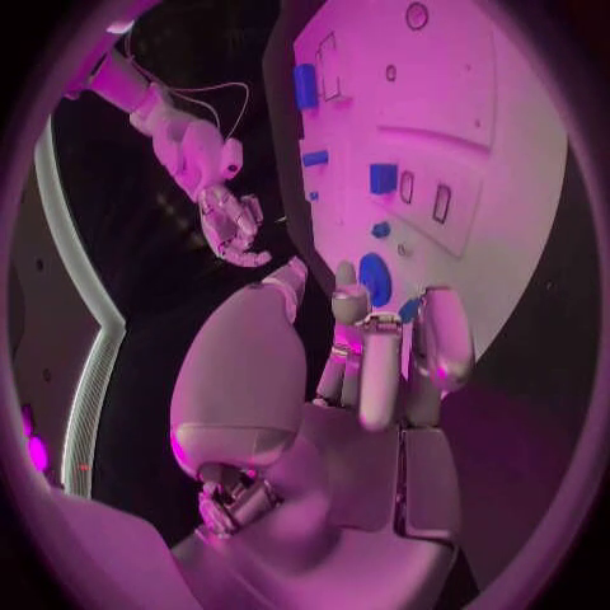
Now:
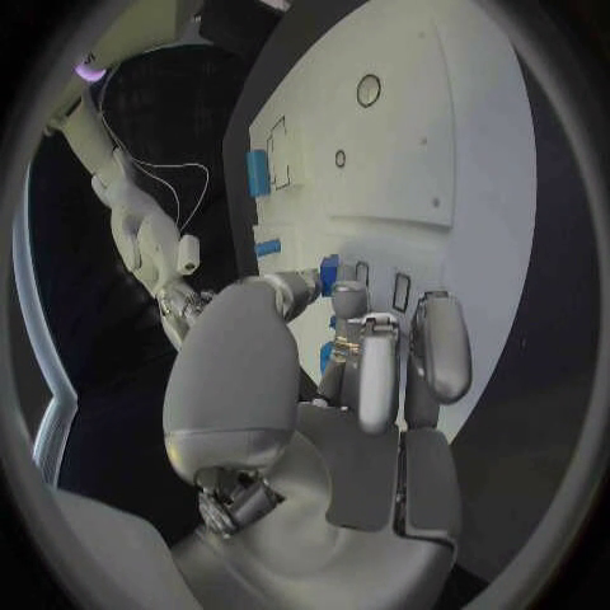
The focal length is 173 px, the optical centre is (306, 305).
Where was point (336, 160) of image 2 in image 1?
[386, 74]
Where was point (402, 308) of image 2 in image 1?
[441, 218]
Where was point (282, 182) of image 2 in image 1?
[331, 93]
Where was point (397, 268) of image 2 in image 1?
[439, 180]
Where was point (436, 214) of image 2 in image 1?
[478, 134]
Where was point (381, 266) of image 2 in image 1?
[425, 176]
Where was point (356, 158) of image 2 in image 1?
[405, 74]
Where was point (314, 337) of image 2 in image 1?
[355, 247]
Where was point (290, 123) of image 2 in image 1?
[339, 39]
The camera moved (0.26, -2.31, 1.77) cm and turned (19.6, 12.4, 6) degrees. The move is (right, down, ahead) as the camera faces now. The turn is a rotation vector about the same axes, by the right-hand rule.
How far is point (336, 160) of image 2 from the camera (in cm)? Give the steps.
Match in image 1: (386, 74)
Lens distortion: too large to triangulate
Depth by eye ≈ 12.7 cm
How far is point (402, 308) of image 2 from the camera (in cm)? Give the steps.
Match in image 1: (441, 218)
Lens distortion: too large to triangulate
Depth by eye ≈ 11.6 cm
